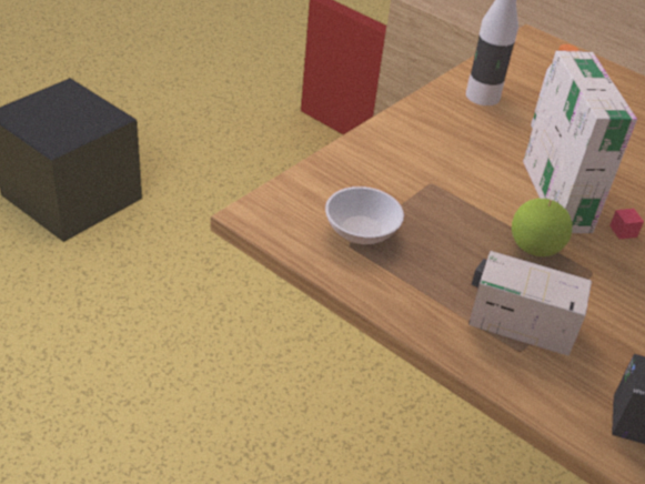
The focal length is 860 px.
### Which one is more distant from the lens: the surface at x=109, y=334 or the bowl at x=363, y=214?
the surface at x=109, y=334

### Estimate depth: the box at x=578, y=138.
approximately 3.8 ft

### Give the depth of the surface at x=566, y=109 relative to the camera.
approximately 3.9 ft

